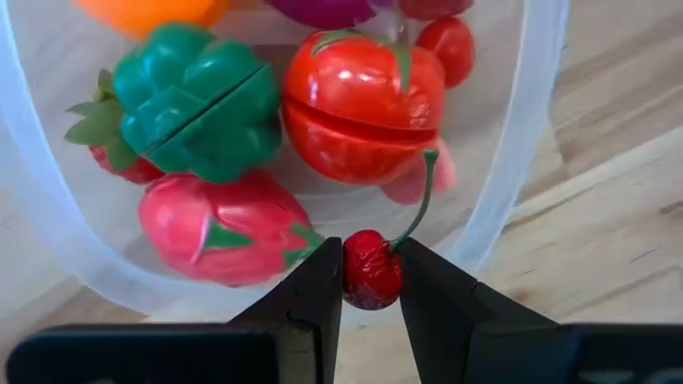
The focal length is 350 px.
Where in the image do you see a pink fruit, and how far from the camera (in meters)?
(223, 226), 0.126 meters

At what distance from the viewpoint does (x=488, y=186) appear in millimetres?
167

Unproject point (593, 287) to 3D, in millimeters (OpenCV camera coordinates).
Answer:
(146, 54, 201)

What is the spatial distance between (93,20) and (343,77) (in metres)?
0.10

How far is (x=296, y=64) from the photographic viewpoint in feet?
0.34

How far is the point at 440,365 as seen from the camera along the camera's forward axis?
73 mm

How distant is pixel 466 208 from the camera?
17.2cm

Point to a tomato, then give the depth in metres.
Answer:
(363, 105), 0.099 metres

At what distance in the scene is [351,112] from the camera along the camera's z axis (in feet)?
0.33

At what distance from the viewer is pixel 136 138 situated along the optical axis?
0.10 m

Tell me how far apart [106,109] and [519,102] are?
0.531 feet

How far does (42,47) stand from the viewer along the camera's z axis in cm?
13.2

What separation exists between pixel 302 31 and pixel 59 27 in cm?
9.1

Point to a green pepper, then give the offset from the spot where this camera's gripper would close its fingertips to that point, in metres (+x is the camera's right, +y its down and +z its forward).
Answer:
(194, 101), offset (-0.053, -0.046, -0.010)

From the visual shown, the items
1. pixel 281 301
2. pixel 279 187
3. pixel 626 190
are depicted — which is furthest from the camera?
pixel 626 190

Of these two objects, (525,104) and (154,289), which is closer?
(525,104)

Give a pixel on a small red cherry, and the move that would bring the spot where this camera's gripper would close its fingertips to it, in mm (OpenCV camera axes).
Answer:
(371, 270), offset (-3, 1, -15)

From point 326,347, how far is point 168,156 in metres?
0.08

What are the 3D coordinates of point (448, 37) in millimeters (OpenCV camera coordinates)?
(35, -53, 116)

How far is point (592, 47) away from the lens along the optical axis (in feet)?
0.46

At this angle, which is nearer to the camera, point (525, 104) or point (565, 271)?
point (525, 104)
